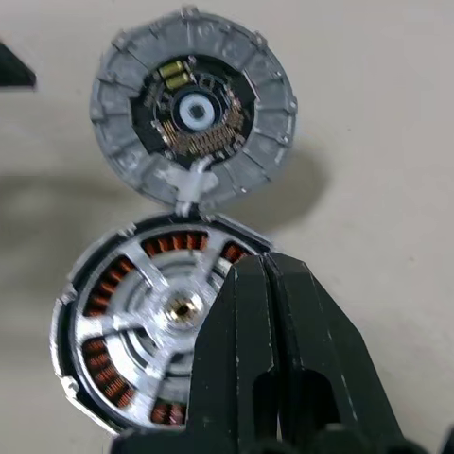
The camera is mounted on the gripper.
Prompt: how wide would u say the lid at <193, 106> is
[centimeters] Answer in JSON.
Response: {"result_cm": 9}

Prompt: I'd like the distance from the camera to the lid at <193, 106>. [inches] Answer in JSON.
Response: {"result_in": 7}

